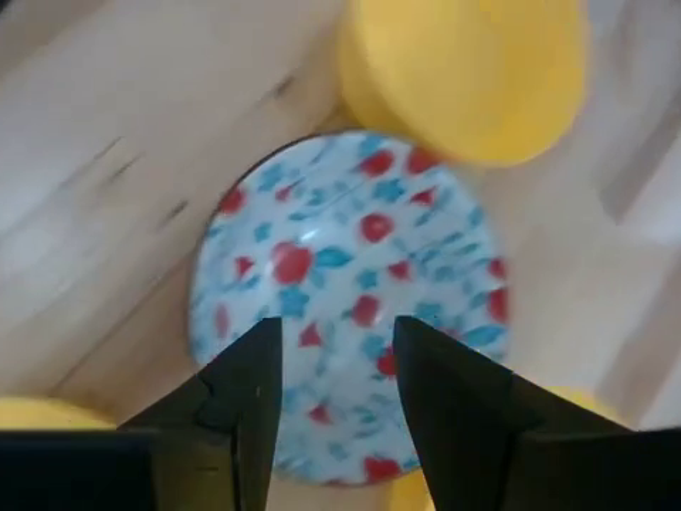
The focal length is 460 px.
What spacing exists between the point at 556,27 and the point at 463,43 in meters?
0.042

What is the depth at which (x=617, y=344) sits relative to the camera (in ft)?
0.935

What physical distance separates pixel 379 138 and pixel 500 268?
0.069 m

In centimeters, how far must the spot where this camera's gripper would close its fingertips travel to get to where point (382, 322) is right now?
9.3

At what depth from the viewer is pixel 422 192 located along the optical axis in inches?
7.13

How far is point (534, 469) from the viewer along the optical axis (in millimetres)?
57

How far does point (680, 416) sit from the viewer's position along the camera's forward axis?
30.2 centimetres

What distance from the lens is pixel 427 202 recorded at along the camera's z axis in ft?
0.601

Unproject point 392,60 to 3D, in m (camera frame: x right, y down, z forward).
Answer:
(0.022, -0.084, 0.202)

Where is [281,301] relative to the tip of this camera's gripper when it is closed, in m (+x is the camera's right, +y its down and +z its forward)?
(-0.025, -0.001, 0.080)

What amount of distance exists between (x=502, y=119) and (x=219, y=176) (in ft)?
0.427

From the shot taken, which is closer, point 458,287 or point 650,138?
point 458,287

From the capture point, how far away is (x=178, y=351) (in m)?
0.182

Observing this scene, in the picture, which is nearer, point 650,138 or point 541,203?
point 541,203

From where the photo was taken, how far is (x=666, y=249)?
1.015 ft

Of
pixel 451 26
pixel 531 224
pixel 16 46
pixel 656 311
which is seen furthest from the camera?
pixel 656 311

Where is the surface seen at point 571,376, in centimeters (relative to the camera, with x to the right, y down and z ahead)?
(12.9, 6.8, 26.7)

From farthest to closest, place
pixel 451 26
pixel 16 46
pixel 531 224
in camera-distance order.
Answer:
1. pixel 531 224
2. pixel 451 26
3. pixel 16 46

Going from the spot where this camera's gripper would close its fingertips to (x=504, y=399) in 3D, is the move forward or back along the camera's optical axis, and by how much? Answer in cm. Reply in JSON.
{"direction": "back", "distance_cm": 4.2}

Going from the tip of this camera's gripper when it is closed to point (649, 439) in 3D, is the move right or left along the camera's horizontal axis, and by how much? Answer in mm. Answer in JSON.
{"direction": "right", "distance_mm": 26}

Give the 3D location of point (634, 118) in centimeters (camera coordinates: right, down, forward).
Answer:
(18.5, -8.7, 30.6)

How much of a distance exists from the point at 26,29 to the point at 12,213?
7.3cm

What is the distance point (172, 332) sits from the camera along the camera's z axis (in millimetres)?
182

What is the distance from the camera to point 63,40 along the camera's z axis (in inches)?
6.80

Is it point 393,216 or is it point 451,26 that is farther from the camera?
point 451,26

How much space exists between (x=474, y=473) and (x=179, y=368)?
14.1 centimetres

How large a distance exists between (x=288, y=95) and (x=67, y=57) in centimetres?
9.2
